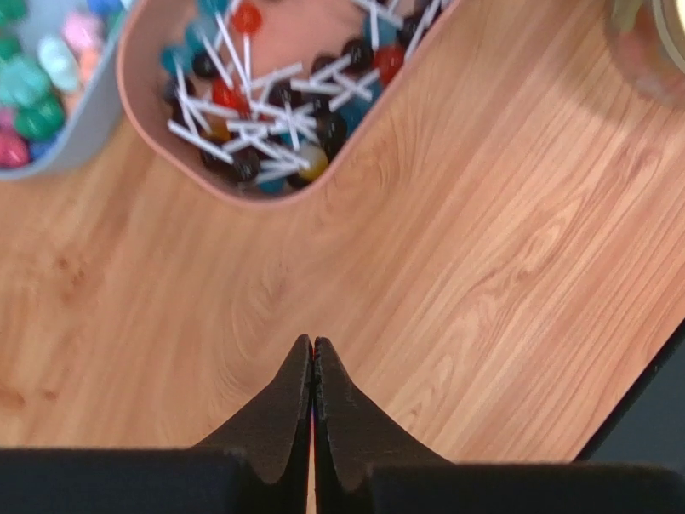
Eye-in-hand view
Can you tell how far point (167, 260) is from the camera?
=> Depth: 282 millimeters.
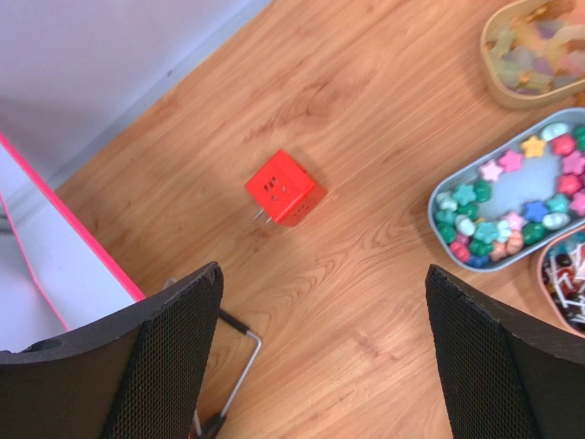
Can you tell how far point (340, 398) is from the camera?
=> Depth: 444 millimeters.
